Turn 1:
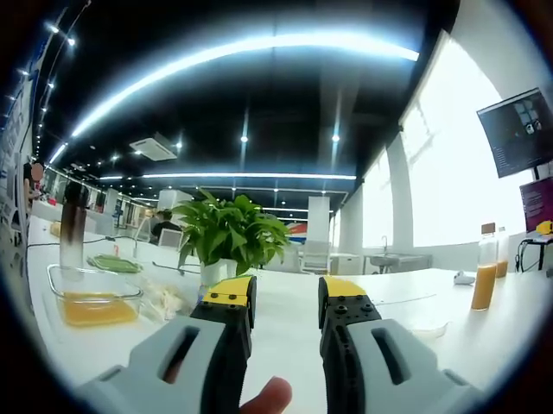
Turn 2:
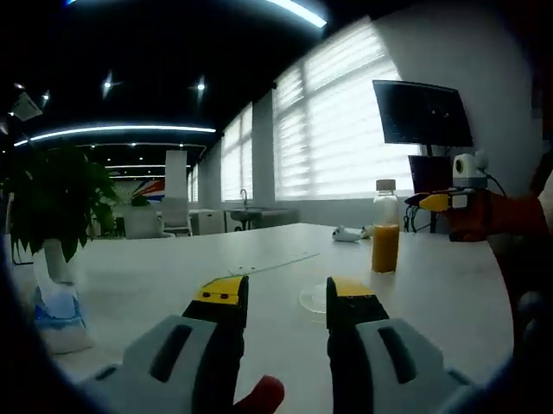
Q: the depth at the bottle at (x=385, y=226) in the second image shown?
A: It's 0.4 m away.
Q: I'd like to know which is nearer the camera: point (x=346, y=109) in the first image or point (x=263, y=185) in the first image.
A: Point (x=346, y=109) in the first image.
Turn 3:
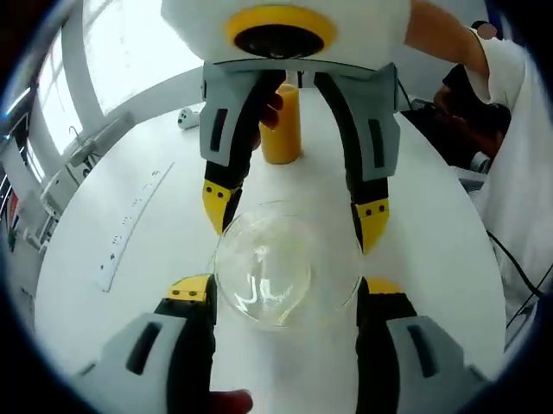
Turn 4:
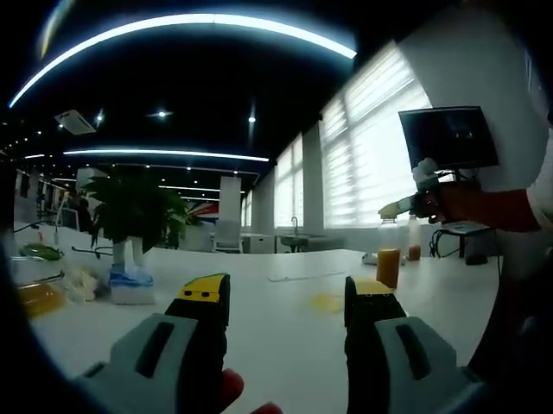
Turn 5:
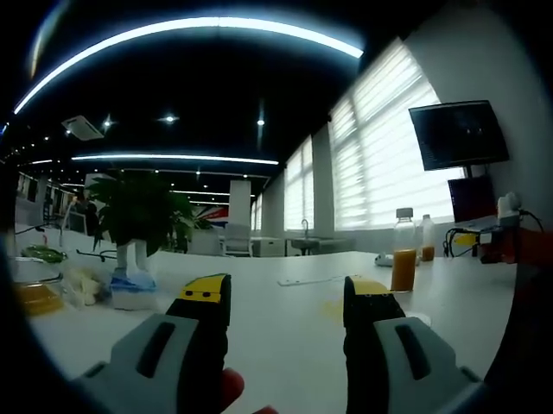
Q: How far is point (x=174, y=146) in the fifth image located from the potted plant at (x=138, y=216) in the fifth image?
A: Around 4.0 m.
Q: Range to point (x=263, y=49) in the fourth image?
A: Depth: 1.7 m.
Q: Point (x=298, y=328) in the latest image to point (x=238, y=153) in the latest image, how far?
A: I get 4.1 m.
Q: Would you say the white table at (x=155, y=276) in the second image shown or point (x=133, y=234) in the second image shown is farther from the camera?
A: That's point (x=133, y=234) in the second image shown.
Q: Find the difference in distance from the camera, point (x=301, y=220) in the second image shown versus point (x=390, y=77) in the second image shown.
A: 1.0 m.
